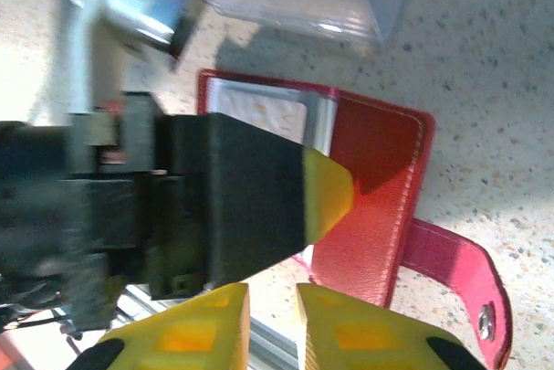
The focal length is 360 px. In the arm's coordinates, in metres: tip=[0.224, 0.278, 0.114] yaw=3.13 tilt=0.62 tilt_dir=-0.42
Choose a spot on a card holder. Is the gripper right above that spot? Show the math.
Card holder: pixel (375, 183)
Spot straight below the gripper: (371, 211)
Offset right in the image ≈ 0.000 m
Offset up in the image ≈ 0.013 m
Image right, in the arm's axes = (cos(yaw), sin(yaw)) = (cos(3.13), sin(3.13)) = (-1.000, 0.012)
Image up, in the arm's axes = (-sin(yaw), cos(yaw)) = (-0.012, -1.000)
Move = offset right · image right + offset up · image up = 0.000 · (-1.000, 0.012) + 0.013 · (-0.012, -1.000) = (0.000, -0.013) m
New position = tip + move = (0.224, 0.278) + (0.000, -0.013) = (0.224, 0.265) m
Distance to move = √(0.000² + (-0.013)²) = 0.013 m
Lined up (within 0.02 m)? 0.013 < 0.02, so yes
